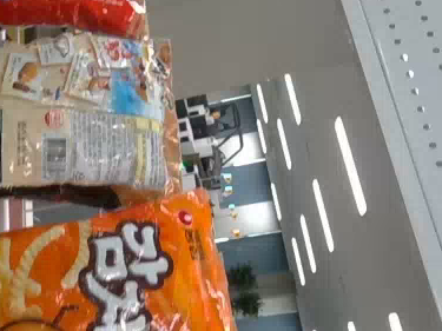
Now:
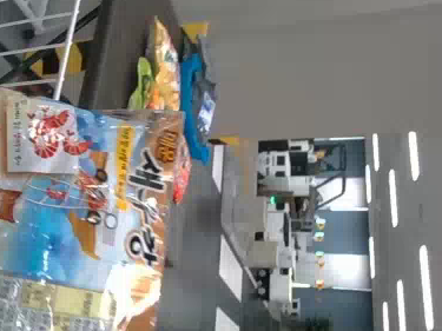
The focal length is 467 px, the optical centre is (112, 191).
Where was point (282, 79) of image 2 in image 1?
[178, 46]
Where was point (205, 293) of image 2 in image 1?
hidden
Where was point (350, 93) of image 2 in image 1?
[235, 50]
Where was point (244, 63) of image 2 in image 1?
hidden
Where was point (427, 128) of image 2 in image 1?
[298, 72]
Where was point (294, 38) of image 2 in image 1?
[182, 9]
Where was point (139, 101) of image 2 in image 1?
hidden
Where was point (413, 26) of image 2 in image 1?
out of view
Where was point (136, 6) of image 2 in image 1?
out of view
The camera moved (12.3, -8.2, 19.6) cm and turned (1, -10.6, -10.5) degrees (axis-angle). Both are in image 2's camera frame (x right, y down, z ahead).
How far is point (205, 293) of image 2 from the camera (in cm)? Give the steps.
Same point in image 1: hidden, so can't triangulate
Estimated depth ≈ 499.3 cm
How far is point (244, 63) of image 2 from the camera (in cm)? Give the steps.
Same point in image 1: hidden, so can't triangulate
Estimated depth ≈ 174.1 cm
